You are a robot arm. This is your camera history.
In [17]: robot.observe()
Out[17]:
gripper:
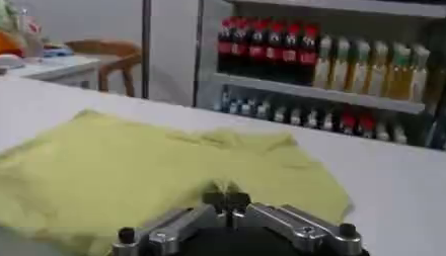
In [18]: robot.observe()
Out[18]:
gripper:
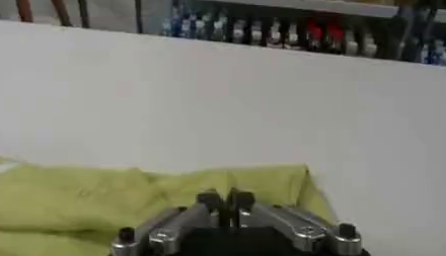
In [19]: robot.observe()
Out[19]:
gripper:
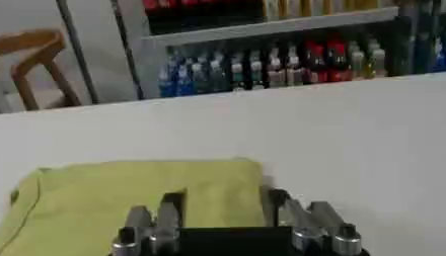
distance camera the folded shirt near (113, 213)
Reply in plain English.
Depth: 31.8cm.

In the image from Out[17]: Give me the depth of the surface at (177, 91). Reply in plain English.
227.1cm, roughly.

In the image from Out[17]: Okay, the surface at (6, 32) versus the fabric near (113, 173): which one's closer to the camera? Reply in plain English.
I'd say the fabric near (113, 173).

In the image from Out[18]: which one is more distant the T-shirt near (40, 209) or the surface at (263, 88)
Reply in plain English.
Looks like the surface at (263, 88).

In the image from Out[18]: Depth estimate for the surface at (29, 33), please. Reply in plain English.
It's 58.6cm away.

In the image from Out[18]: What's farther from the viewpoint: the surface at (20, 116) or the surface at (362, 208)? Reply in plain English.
Looks like the surface at (20, 116).

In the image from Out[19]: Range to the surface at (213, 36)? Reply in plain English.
Depth: 119.6cm.

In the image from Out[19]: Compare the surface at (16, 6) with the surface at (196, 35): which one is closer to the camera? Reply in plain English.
The surface at (196, 35) is in front.

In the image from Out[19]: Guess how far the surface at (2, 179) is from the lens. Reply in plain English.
40.5cm.

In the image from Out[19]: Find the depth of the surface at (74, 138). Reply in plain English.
Looks like 47.4cm.

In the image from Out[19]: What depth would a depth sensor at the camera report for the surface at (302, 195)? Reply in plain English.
Depth: 30.2cm.

